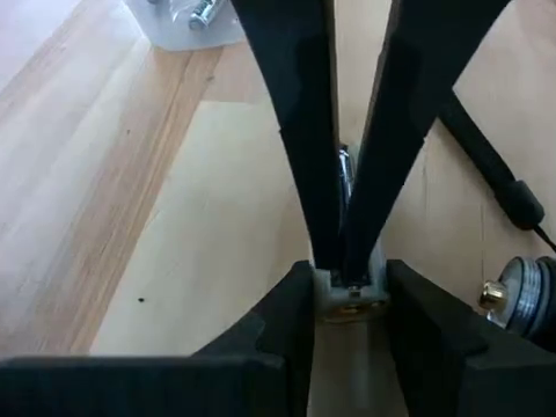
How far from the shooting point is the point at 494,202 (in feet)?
0.391

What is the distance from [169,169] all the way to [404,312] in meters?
0.097

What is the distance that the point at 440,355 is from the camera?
0.208 ft

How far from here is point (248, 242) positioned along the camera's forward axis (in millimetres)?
121

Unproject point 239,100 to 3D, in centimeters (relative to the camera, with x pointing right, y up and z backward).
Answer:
(-1.6, 4.4, -15.7)

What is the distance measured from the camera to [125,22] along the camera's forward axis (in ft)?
0.639

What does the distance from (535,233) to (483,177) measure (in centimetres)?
2.5

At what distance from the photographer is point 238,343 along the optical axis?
63 mm

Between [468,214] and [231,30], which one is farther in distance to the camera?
[231,30]

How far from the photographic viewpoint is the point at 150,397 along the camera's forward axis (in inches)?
1.48

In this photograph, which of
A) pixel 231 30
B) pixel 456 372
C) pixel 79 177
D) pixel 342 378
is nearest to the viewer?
pixel 456 372

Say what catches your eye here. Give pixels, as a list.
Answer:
- silver battery (344,174)

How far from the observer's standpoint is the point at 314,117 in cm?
7.4

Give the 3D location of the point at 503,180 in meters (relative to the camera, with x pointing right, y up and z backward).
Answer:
(0.075, 0.010, -0.119)

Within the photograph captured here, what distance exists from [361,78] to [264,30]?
3.93 inches

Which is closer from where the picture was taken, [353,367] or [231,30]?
[353,367]

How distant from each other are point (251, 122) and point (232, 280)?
6.5cm

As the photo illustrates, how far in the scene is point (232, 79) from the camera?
164 millimetres
